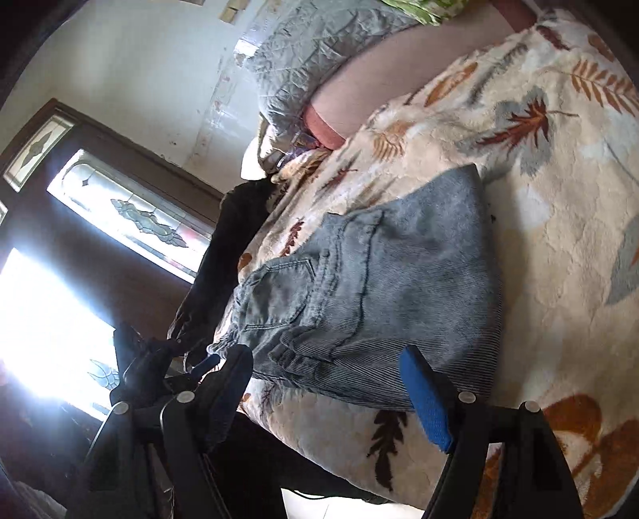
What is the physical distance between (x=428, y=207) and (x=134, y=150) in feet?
5.532

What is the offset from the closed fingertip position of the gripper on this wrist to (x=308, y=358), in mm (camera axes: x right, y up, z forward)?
(-14, -29, 74)

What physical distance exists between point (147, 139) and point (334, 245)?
5.373 feet

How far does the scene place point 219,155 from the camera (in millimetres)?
1215

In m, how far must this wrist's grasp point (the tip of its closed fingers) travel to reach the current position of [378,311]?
0.069

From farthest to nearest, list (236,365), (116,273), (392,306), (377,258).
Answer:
(116,273)
(377,258)
(392,306)
(236,365)

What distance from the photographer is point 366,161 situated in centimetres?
41.0

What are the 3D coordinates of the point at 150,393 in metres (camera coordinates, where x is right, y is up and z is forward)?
(-0.205, -0.133, 0.215)

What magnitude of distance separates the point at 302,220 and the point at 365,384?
41.6cm

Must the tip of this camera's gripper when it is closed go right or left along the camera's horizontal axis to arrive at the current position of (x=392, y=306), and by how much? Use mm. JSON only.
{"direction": "right", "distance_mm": 50}

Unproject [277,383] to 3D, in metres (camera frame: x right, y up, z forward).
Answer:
(-0.056, -0.124, 0.278)

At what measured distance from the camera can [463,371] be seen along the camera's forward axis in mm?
109

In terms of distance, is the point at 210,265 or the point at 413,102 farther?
the point at 210,265

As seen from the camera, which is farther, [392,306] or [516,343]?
[392,306]

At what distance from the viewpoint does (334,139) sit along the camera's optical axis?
2.192ft

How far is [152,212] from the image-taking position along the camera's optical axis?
3.621 feet

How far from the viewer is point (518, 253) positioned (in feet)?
0.391

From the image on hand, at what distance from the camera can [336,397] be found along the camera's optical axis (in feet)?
0.592

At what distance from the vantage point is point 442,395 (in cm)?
7.2

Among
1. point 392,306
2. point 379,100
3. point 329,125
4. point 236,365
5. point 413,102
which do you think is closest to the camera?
point 236,365

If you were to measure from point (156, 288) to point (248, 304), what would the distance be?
3.257 feet

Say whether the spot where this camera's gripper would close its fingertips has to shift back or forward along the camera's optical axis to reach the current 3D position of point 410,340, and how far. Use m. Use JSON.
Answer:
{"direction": "forward", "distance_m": 0.022}

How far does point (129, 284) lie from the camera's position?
94.0cm

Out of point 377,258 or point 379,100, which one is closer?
point 377,258

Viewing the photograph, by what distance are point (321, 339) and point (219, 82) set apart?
3.988ft

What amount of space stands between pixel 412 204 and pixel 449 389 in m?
0.174

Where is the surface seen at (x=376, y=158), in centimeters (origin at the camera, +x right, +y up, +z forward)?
(9.1, 21.2, 38.0)
